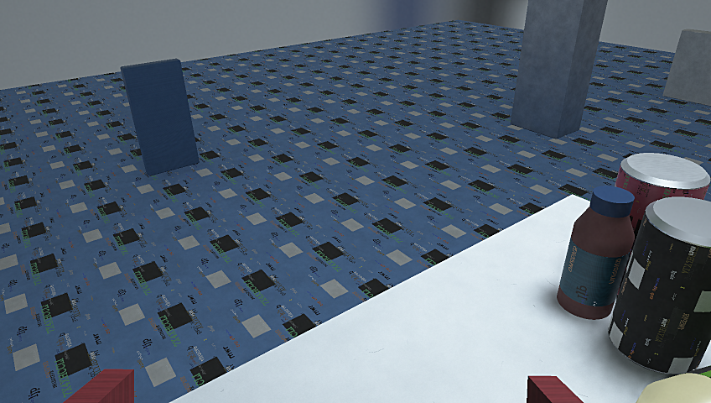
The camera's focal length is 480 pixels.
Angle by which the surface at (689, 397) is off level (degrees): 31 deg
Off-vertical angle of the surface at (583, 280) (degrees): 0 deg
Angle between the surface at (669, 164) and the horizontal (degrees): 0 deg
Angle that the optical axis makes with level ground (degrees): 29 deg
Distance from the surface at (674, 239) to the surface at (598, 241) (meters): 0.07 meters
